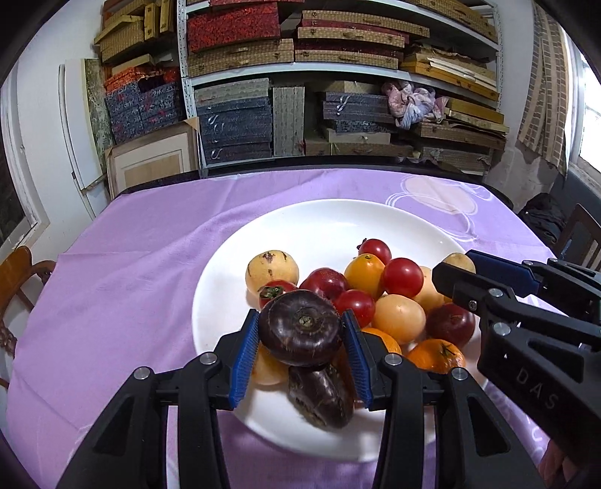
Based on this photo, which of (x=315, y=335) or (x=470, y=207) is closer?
(x=315, y=335)

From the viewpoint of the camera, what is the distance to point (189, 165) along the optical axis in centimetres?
101.9

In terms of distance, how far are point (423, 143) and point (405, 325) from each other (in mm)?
1255

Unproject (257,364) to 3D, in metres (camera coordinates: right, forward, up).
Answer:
(-0.025, 0.120, -0.061)

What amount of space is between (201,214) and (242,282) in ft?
0.597

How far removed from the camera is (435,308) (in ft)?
0.491

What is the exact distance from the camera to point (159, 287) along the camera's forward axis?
214mm

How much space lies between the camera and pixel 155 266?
0.228 meters

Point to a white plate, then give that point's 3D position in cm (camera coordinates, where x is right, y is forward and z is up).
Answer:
(319, 222), at (2.1, 25.9, 3.8)

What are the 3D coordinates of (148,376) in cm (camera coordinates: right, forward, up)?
(-5.6, 6.2, -4.4)

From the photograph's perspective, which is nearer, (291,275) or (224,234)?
(291,275)

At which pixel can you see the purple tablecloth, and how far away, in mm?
(143, 271), 223 mm

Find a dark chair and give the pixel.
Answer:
(579,233)

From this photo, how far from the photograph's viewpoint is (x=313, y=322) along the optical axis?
108mm

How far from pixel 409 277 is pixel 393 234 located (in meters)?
0.109

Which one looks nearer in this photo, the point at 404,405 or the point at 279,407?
the point at 404,405

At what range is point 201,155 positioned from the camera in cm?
106.9

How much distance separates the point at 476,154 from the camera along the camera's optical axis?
101.4cm

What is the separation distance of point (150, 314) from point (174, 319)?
0.032m

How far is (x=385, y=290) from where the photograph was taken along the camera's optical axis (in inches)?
6.19

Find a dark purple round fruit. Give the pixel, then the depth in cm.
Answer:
(301, 326), 10.6 cm
